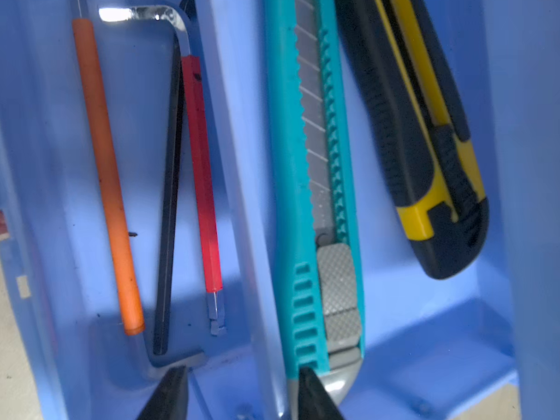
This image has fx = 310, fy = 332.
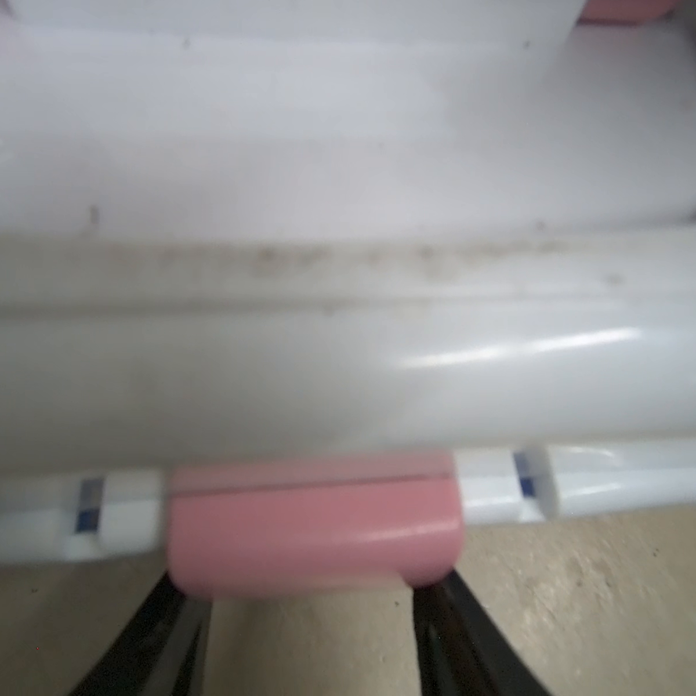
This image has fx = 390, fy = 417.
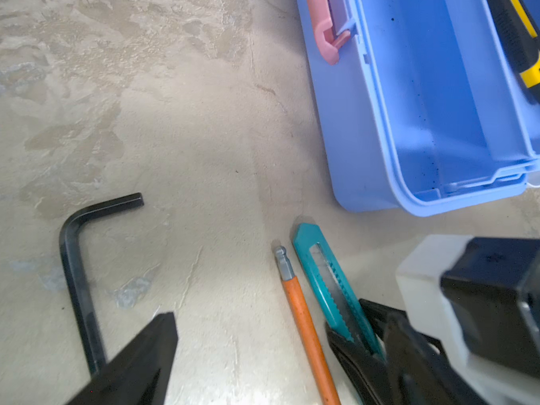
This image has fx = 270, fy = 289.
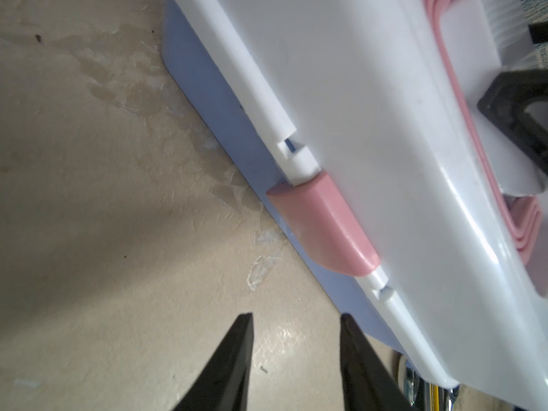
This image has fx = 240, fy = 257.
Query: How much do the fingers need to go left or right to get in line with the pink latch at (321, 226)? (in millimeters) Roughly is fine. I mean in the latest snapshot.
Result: 12 mm right.
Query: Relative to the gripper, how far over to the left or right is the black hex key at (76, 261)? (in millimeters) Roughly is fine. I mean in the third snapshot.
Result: 110 mm left.
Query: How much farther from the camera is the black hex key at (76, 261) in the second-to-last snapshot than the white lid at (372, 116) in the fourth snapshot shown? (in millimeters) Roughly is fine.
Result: 80 mm.
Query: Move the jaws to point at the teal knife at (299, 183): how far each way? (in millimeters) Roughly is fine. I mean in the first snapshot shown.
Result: 22 mm right and 47 mm up.
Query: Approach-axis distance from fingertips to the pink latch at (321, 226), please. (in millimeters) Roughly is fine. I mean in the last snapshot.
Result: Approximately 20 mm.
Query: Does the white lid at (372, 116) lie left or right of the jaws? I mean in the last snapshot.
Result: Right.
